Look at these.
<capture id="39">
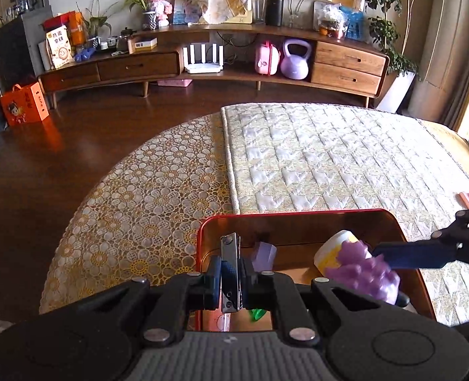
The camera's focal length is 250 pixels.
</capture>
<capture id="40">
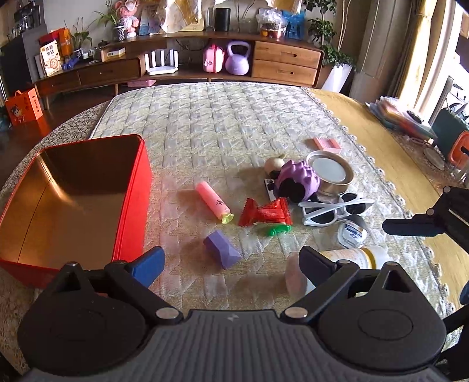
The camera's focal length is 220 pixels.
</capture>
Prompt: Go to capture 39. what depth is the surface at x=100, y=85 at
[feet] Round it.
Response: Approximately 5 feet

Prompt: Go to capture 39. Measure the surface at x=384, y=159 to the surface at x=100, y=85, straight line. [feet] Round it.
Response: Approximately 6 feet

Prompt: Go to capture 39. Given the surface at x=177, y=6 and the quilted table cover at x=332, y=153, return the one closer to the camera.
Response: The quilted table cover at x=332, y=153

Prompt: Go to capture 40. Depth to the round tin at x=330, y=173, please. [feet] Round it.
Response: Approximately 1 foot

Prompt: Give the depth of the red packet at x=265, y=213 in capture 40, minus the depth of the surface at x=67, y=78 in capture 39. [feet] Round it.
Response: -4 feet

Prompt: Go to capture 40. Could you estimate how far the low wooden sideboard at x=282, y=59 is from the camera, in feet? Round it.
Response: Approximately 4 feet

